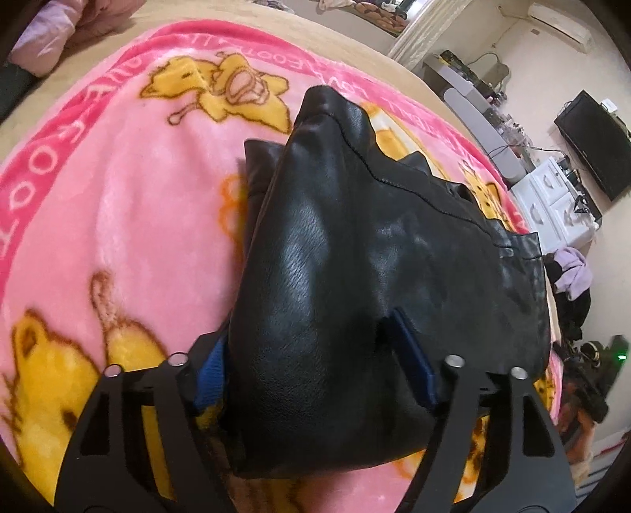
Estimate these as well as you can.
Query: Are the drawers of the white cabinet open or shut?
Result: The drawers of the white cabinet look shut.
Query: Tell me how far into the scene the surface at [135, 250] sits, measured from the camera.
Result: I'd estimate 113 mm.
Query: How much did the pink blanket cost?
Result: The photo can't show what the pink blanket cost, so I can't tell.
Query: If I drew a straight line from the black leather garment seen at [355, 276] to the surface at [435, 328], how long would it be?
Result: Approximately 74 mm.
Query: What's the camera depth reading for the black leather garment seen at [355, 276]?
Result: The depth is 115 mm.
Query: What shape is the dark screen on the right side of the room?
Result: The dark screen is rectangular.
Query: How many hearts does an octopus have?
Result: Three hearts
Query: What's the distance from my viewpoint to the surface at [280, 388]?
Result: 77 mm.
